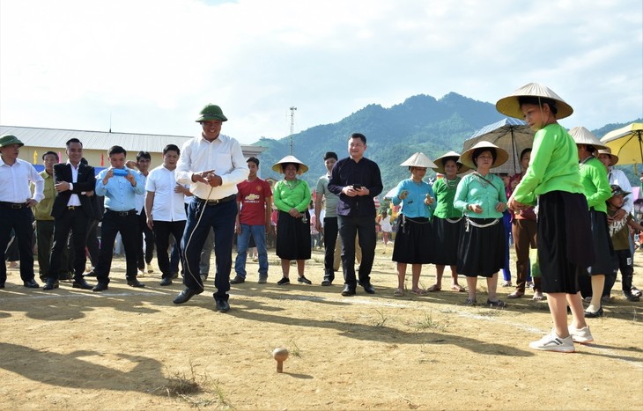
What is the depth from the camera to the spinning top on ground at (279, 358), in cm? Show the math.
Edge pixels: (276, 348), (282, 372)
True size parallel to the image plane ≈ 16.7 cm
Apparent size = √((282 − 276)² + (372 − 348)²) = 25 px
Focal length ≈ 540 px
Depth = focal length × true size / apparent size = 540 × 16.7 / 25 = 360.7 cm
